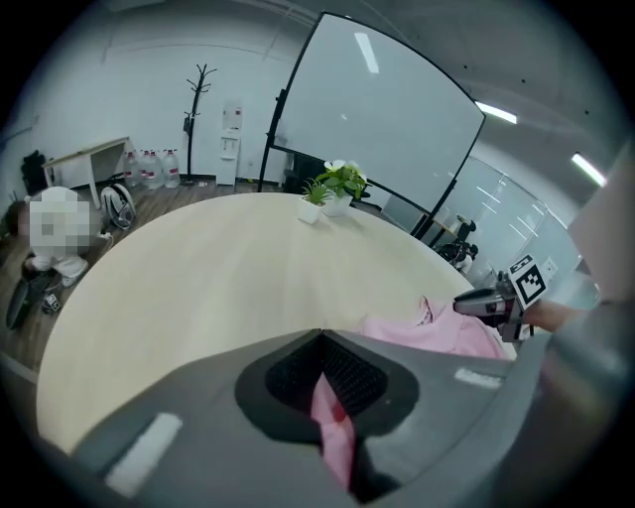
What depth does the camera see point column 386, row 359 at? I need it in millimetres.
It's 65 millimetres away.
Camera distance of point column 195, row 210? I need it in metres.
About 0.222 metres from the camera.
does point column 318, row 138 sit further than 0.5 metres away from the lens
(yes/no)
Yes.
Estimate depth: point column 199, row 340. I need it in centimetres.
Approximately 9.6 centimetres.
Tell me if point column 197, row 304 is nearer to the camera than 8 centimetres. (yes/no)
No.
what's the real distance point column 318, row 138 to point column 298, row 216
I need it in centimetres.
I get 67.5 centimetres.
